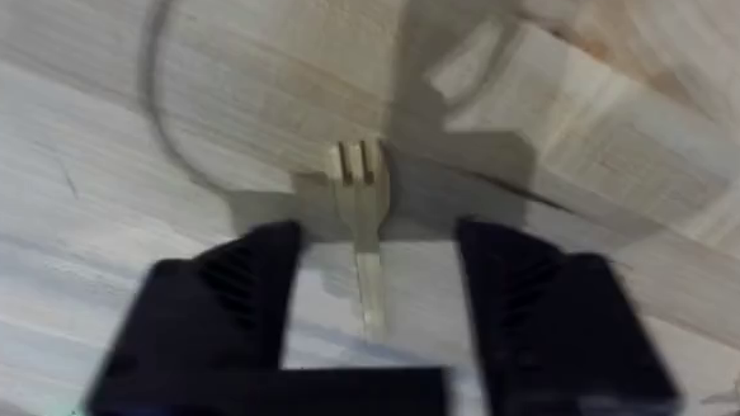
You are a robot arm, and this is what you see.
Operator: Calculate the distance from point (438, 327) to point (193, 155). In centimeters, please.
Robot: 14.8
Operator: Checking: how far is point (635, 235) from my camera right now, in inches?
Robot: 8.4
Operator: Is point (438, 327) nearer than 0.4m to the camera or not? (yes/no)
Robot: yes
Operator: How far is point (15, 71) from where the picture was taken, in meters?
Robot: 0.168
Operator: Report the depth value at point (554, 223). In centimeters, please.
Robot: 20.8
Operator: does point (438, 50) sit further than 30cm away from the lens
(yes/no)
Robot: no
